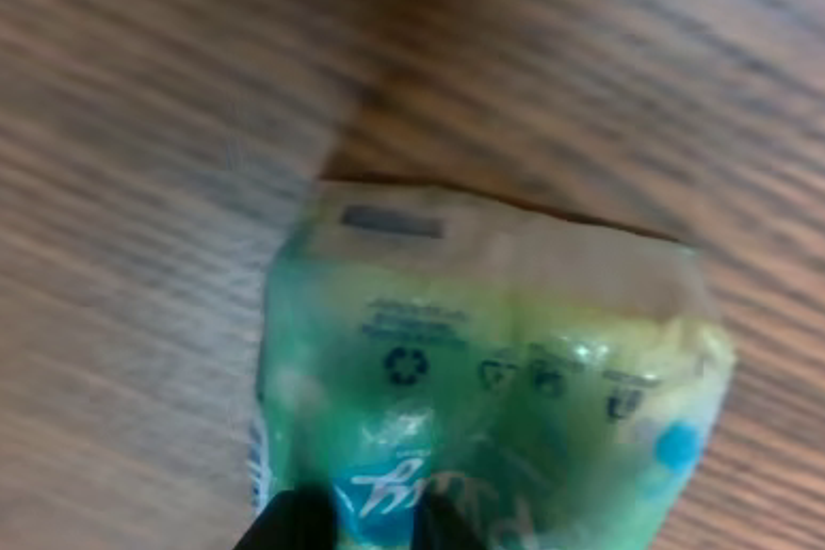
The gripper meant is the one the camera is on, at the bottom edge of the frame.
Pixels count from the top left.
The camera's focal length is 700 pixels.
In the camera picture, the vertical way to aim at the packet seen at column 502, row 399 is up.
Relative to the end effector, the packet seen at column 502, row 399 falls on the right.
